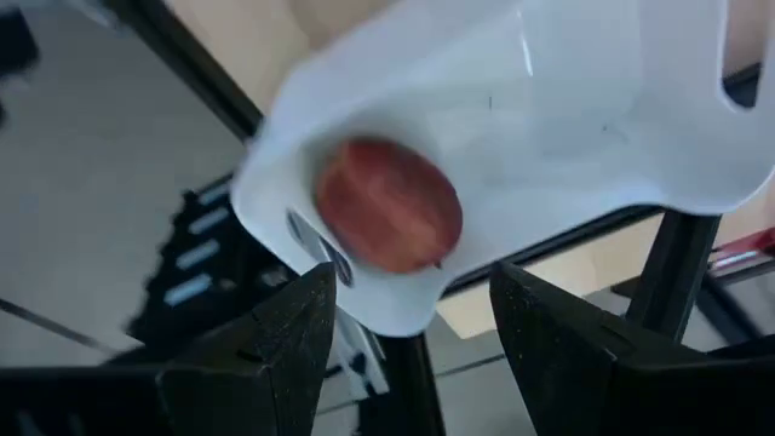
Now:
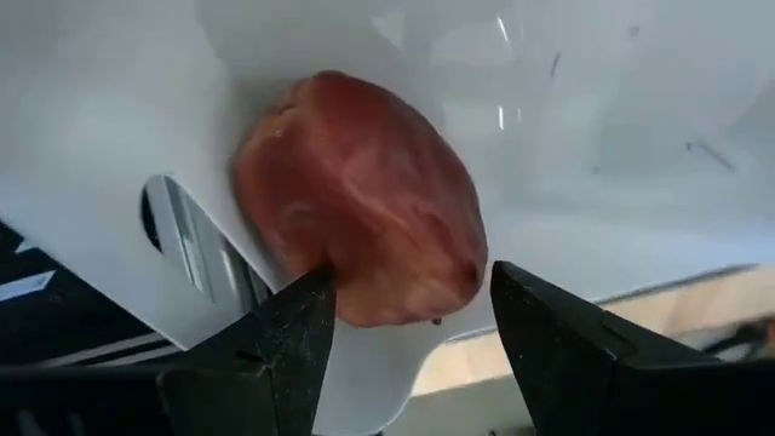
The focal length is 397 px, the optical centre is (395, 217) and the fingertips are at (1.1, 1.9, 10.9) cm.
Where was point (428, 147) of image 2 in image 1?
[413, 168]
